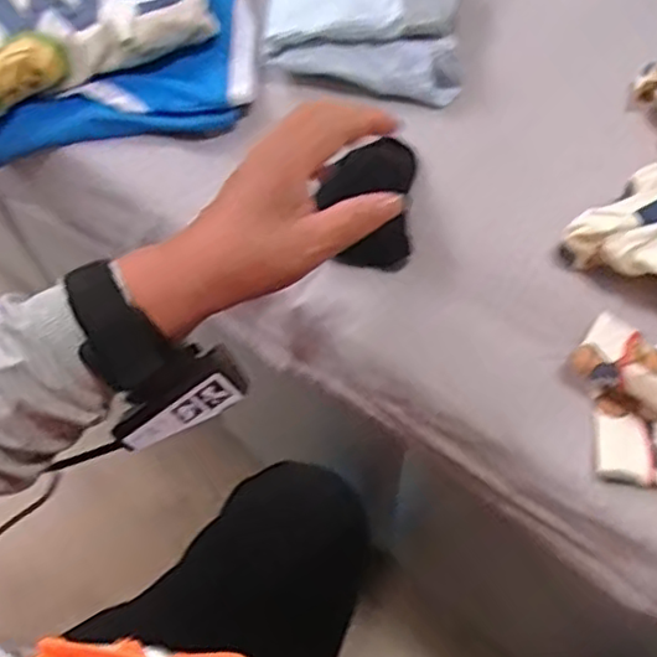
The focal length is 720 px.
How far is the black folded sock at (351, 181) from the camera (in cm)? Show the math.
Endpoints: (382, 136), (382, 271)
Physical size ~ 9.5 cm
Size in the image = 271 - 136 = 135 px
Distance from the camera = focal length * physical size / size in the image = 720 * 9.5 / 135 = 50.7 cm
